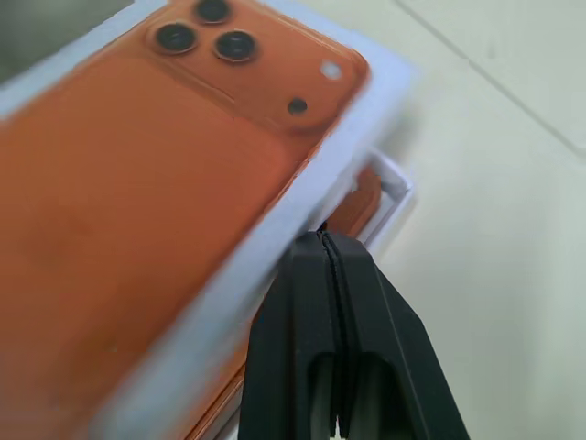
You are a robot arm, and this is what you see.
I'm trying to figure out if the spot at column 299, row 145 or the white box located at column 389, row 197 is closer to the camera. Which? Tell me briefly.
Should be the spot at column 299, row 145.

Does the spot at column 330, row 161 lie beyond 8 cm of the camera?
yes

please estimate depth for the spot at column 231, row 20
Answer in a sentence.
Its depth is about 12.2 cm.

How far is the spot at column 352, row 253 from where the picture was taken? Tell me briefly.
7.6 cm from the camera.

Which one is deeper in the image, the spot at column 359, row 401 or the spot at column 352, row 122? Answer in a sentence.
The spot at column 352, row 122 is farther.

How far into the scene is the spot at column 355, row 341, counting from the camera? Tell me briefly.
Depth: 6.1 cm.

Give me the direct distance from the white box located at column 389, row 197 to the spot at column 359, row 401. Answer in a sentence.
My estimate is 10.4 cm.

